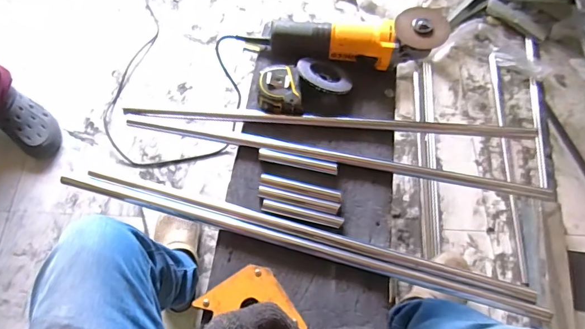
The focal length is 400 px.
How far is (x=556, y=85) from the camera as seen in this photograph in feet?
3.92

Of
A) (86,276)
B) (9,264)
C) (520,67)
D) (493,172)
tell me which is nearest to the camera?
(86,276)

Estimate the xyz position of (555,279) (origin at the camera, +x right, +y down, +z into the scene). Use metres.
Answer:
(0.586, 0.258, 0.946)

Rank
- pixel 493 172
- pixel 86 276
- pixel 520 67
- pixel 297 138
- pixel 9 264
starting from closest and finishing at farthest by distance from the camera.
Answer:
pixel 86 276
pixel 297 138
pixel 9 264
pixel 493 172
pixel 520 67

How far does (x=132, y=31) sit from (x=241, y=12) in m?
0.34

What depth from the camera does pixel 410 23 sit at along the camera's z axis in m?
0.64

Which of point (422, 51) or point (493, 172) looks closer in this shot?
point (422, 51)

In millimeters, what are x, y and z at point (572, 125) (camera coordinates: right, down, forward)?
(770, -109, 1162)

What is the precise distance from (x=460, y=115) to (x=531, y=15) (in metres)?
0.45

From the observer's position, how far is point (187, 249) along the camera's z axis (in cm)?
88.5

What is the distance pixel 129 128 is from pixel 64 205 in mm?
253

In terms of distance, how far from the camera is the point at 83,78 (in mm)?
1136

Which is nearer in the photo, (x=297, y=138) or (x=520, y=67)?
(x=297, y=138)

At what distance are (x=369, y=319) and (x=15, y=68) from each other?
1207 mm

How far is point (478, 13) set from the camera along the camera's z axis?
128.5 cm

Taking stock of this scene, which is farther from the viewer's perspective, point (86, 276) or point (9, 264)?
point (9, 264)

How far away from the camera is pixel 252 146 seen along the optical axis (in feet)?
2.10

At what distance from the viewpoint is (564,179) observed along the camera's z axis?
3.525 ft

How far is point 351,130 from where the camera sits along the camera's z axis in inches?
26.59

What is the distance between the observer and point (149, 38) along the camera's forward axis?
1184 millimetres

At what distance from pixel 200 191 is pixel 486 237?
716mm

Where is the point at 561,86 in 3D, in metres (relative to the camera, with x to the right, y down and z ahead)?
(0.763, -0.223, 1.194)

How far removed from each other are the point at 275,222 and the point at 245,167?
0.10 m
